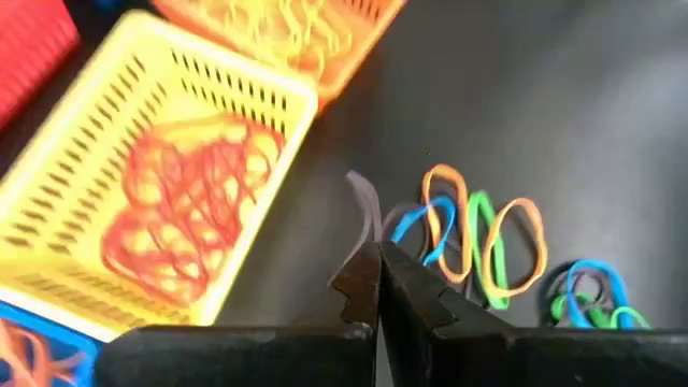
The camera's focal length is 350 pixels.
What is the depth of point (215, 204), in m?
0.223
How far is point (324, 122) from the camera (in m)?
0.250
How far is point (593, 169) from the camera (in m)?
0.267
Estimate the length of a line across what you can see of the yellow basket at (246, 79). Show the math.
Physical size ≈ 15.5 cm
Edges: (71, 327), (209, 42)
Size in the image = √((209 - 71)² + (327 - 42)²) = 317 px
